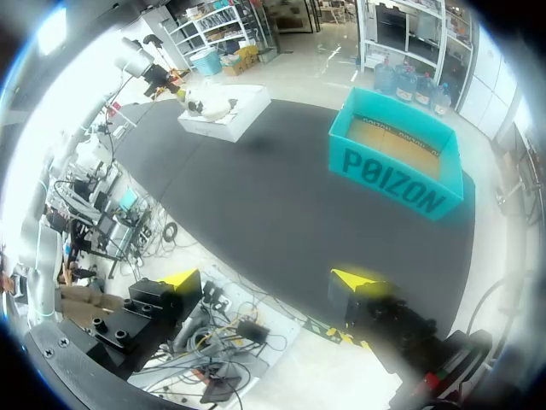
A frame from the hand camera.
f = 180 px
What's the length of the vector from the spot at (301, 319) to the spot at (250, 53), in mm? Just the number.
3827
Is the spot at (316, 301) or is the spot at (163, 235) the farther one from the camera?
spot at (163, 235)
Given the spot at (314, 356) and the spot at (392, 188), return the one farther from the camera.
spot at (314, 356)
